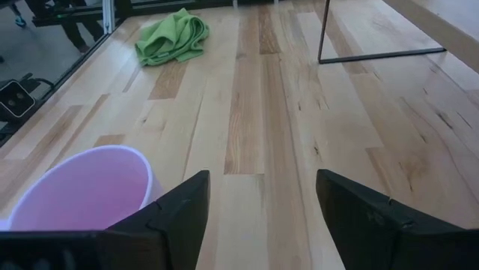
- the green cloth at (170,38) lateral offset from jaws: Left 0.138 metres.
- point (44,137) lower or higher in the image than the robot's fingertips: Higher.
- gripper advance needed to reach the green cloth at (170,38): 0.376 metres.
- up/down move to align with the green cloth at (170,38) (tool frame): Up 0.068 metres.
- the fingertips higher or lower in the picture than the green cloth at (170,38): Lower.
